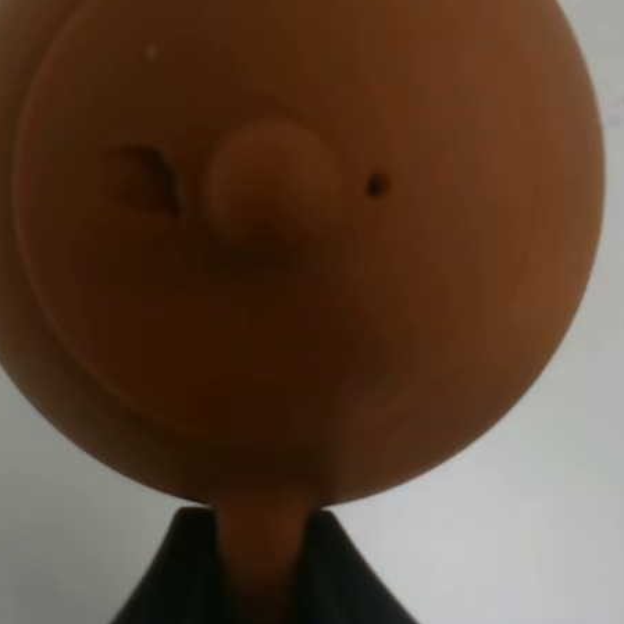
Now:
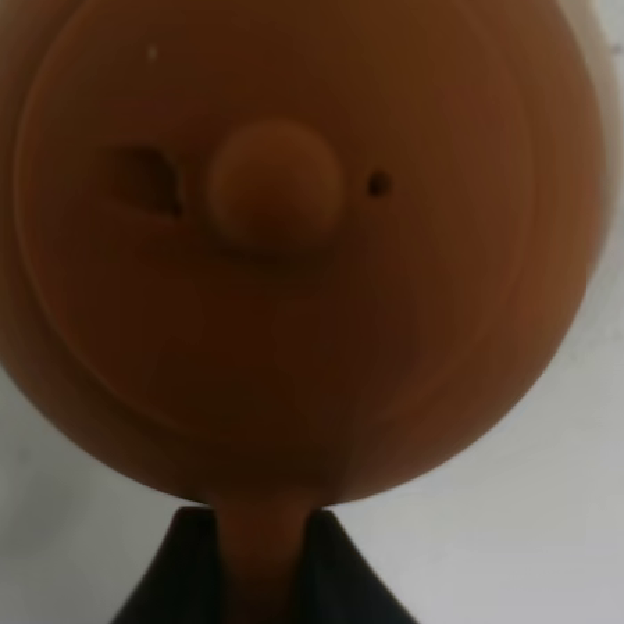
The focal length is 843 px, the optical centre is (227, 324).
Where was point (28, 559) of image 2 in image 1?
out of view
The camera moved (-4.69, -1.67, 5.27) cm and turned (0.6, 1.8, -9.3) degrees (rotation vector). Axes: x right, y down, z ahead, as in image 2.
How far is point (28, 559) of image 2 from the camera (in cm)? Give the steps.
Same point in image 1: out of view, so can't triangulate
Depth ≈ 19.1 cm
